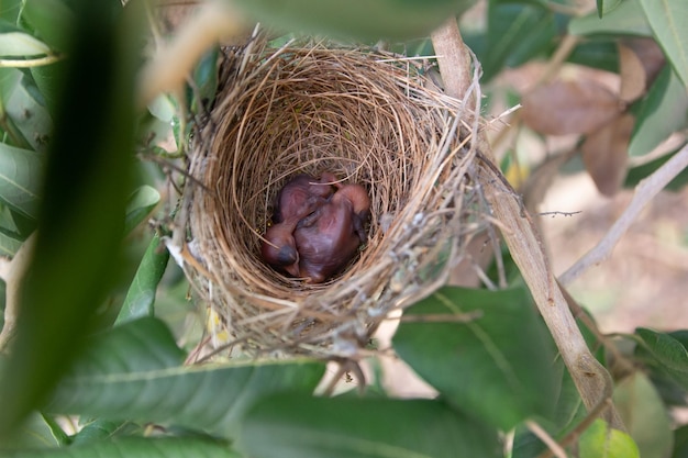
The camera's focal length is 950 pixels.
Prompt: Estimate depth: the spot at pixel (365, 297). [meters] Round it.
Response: 0.28 meters or so.

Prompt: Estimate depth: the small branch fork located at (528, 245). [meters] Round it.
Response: 0.27 meters or so.

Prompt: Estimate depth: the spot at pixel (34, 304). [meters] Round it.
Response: 0.18 meters or so.

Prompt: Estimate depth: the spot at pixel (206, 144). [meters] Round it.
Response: 0.29 meters or so.

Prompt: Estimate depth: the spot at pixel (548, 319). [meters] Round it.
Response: 0.27 meters or so.

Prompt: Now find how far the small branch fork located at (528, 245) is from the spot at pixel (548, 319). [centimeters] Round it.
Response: I get 2 centimeters.

